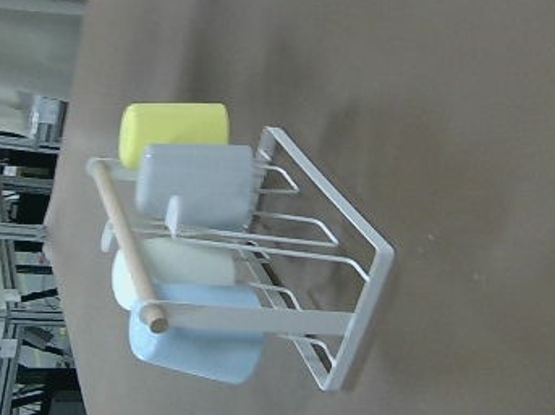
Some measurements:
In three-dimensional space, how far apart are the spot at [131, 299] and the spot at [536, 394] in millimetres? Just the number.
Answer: 285
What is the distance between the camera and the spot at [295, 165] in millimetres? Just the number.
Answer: 694
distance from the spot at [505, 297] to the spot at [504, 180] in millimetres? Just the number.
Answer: 70
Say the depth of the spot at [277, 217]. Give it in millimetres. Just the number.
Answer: 661
